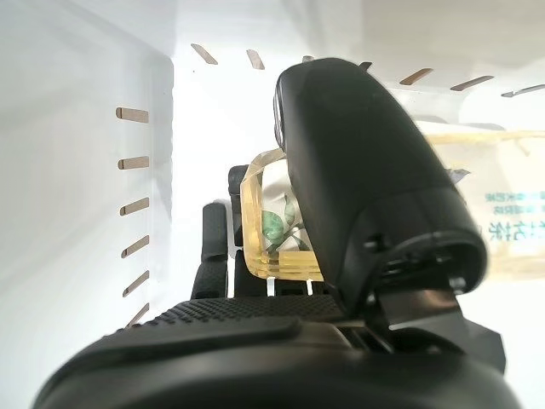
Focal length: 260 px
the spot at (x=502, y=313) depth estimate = 0.183 m
